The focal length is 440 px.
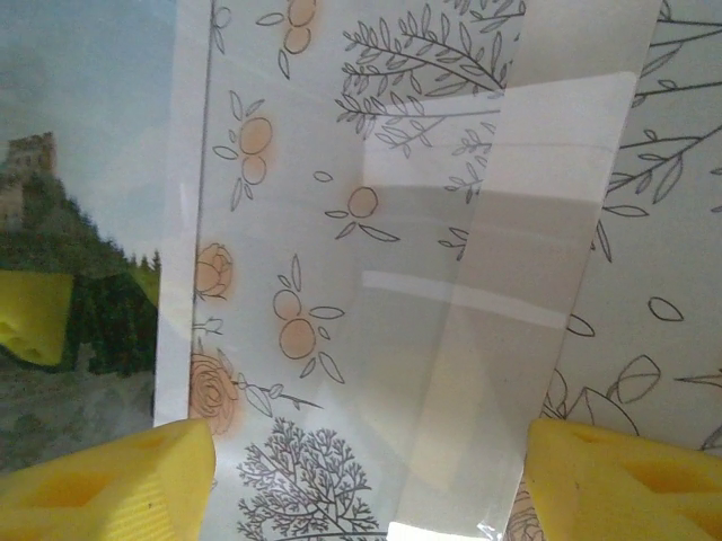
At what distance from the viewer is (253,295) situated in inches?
5.18

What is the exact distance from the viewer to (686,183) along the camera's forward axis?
8.0cm

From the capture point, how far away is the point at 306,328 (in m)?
0.122

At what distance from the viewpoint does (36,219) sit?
18.9 cm

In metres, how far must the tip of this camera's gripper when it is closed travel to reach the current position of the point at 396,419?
0.017

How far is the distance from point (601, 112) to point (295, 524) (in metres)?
0.130

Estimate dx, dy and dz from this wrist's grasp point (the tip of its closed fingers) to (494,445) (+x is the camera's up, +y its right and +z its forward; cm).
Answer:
(-0.4, 2.8, 0.4)

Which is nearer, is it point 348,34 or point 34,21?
point 348,34

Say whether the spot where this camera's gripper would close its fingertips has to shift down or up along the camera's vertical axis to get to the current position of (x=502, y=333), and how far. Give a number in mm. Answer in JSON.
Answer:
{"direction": "up", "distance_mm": 22}

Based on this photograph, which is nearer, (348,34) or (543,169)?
(543,169)

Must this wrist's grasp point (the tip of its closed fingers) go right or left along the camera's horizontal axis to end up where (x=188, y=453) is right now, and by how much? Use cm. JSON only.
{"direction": "left", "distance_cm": 3.4}

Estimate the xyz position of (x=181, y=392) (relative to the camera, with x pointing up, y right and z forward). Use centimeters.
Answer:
(-4.1, -6.1, 14.6)

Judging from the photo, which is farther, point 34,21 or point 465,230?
point 34,21

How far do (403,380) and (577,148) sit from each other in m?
0.065

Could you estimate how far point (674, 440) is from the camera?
81 millimetres

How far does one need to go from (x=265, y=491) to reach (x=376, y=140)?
0.105 meters

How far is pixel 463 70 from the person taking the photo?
3.95 inches

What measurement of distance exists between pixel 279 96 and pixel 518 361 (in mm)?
96

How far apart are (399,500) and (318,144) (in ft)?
0.310

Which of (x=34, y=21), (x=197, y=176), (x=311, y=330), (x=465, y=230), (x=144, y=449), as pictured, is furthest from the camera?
(x=34, y=21)

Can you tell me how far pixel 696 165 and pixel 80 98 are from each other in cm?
20.2

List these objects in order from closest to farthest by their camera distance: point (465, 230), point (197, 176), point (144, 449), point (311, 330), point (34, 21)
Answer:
1. point (144, 449)
2. point (465, 230)
3. point (311, 330)
4. point (197, 176)
5. point (34, 21)

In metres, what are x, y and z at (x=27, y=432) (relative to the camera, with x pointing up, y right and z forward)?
(-0.072, -0.150, 0.194)

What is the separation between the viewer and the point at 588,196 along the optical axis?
8.8 centimetres

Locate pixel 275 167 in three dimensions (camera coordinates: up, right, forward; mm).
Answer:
(30, -26, 127)

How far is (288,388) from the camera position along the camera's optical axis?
4.93 inches

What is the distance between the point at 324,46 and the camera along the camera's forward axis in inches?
4.67
